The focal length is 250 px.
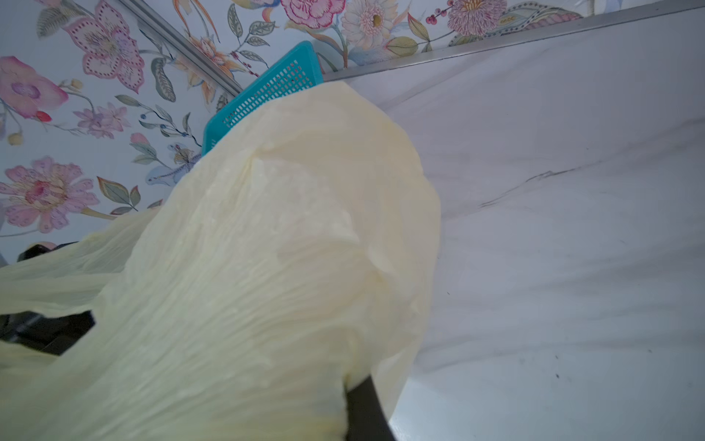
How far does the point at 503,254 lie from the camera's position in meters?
0.327

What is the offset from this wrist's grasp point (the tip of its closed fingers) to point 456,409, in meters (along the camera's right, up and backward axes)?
(0.139, -0.179, -0.210)

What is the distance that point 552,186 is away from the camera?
0.323 m

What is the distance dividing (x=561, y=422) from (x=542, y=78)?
1.352 feet

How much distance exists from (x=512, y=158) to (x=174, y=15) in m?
0.839

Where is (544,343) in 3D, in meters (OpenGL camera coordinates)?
(0.231, -0.141, -0.284)

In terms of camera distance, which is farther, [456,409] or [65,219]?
[65,219]

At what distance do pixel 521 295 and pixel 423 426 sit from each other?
19.9cm

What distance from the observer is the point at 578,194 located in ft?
1.008

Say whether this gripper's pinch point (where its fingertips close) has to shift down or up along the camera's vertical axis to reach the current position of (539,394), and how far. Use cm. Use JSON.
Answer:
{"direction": "down", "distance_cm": 13.9}

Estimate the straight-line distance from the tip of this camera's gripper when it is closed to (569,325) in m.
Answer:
0.320

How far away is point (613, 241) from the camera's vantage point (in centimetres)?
27.9

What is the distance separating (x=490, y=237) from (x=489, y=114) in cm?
18.5

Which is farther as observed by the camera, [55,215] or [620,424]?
[55,215]

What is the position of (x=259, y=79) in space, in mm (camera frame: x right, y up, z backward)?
(-199, 287, -575)

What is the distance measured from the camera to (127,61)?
627 mm

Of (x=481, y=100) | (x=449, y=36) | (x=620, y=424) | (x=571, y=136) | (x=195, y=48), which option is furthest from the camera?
(x=195, y=48)

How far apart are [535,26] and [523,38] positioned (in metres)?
0.044

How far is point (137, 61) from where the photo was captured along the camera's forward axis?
644 millimetres

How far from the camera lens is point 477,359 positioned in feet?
1.016

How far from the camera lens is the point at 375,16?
1.602 ft

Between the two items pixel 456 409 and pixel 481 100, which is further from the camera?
pixel 481 100

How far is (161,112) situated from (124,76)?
10.3 centimetres

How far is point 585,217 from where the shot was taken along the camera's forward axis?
0.975 feet

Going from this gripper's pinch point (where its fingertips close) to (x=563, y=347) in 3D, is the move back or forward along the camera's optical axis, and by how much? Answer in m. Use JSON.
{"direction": "forward", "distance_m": 0.180}

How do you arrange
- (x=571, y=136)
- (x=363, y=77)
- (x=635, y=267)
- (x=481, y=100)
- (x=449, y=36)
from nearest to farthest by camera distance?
(x=635, y=267) < (x=571, y=136) < (x=481, y=100) < (x=449, y=36) < (x=363, y=77)

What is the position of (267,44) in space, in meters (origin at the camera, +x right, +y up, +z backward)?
(-0.196, 0.398, -0.632)
